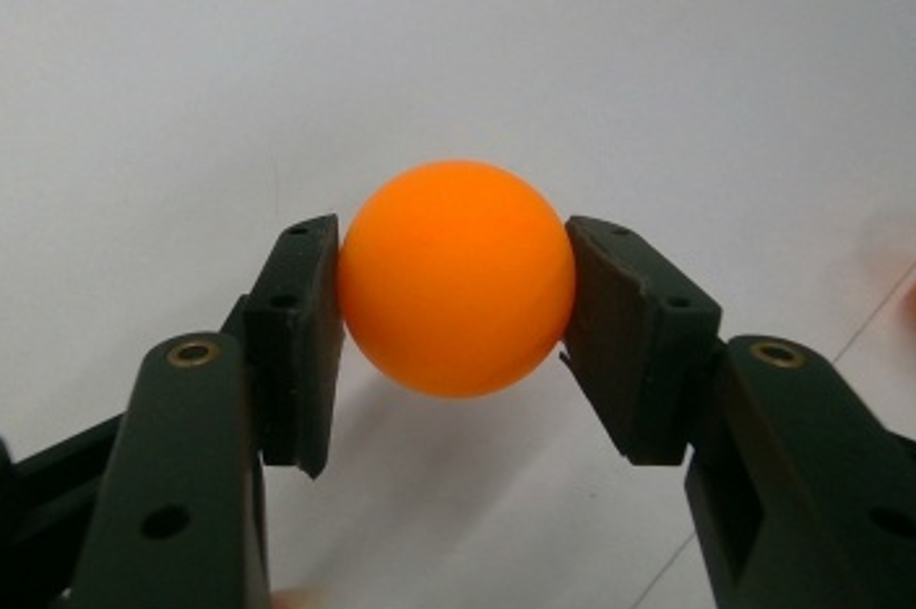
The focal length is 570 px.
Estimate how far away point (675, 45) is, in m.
0.199
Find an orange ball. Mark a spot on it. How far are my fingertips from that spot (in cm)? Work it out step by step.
Where the fingertips would meet: at (440, 288), depth ≈ 10.8 cm
Orange ball: at (456, 253), depth ≈ 9.3 cm
Forward = object depth − fingertip depth = 9.3 − 10.8 = -1.5 cm
Right of the fingertips ≈ 0.2 cm
Down from the fingertips ≈ -0.5 cm
Straight-line distance = √(forward² + right² + down²) = √((-1.5)² + 0.2² + (-0.5)²) = 1.6 cm
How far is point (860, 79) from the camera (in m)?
0.197
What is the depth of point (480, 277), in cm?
9.3
